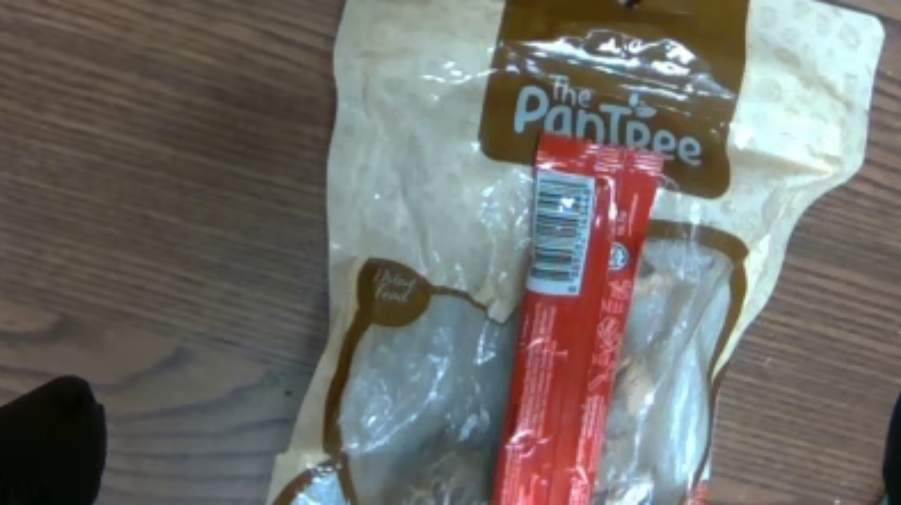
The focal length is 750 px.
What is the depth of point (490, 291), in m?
0.211
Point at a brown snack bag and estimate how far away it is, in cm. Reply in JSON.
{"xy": [513, 39], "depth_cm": 20.2}
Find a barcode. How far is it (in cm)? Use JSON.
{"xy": [563, 190], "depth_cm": 19.6}
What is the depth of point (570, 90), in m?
0.201
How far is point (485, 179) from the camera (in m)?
0.201
